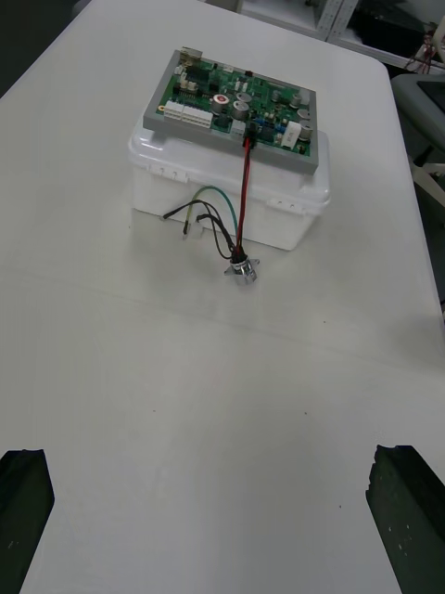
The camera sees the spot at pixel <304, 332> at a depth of 18 in.
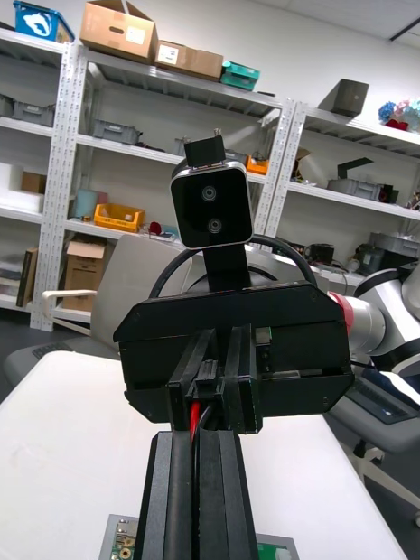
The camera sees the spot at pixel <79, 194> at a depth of 96 in.
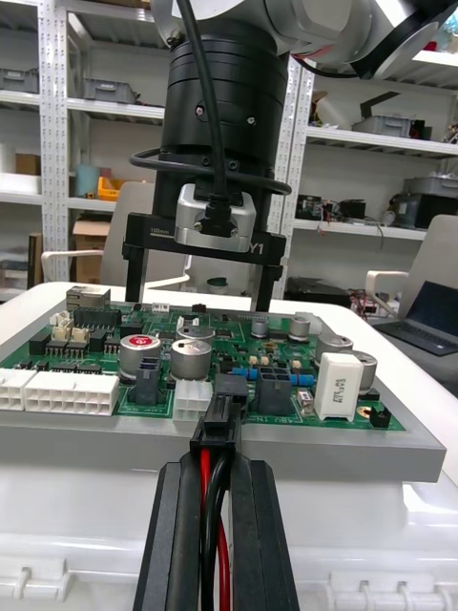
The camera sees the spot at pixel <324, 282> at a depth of 111 in.
